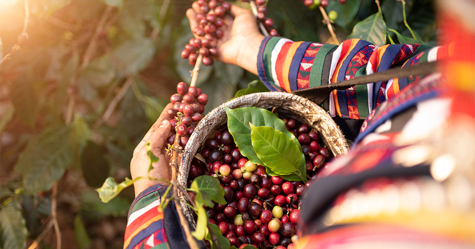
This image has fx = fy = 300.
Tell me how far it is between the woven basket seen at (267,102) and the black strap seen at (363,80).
19.1 cm
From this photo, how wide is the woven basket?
26.9 cm
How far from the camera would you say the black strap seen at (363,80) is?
42.4 cm
